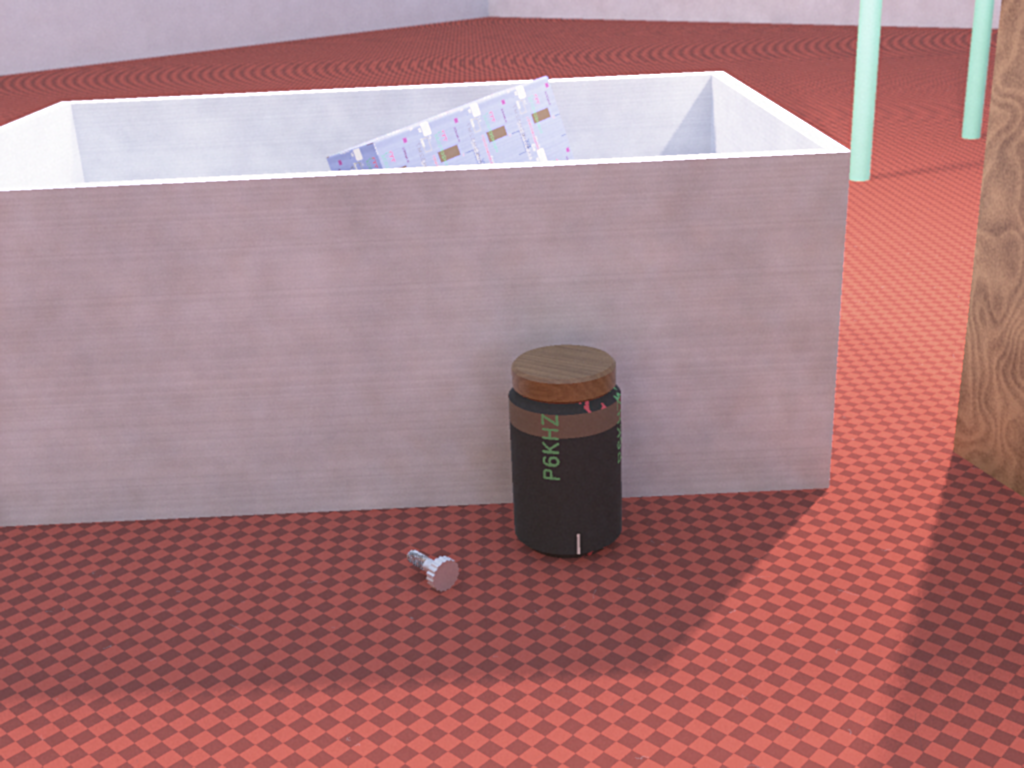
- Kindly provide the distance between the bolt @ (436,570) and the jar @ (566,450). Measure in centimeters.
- 10.0 cm.
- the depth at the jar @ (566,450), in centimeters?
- 65.7 cm.
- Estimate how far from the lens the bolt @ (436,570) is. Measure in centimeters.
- 65.2 cm.
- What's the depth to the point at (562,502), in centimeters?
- 66.9 cm.
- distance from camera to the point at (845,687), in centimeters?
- 56.4 cm.
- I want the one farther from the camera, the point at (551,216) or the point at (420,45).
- The point at (420,45).
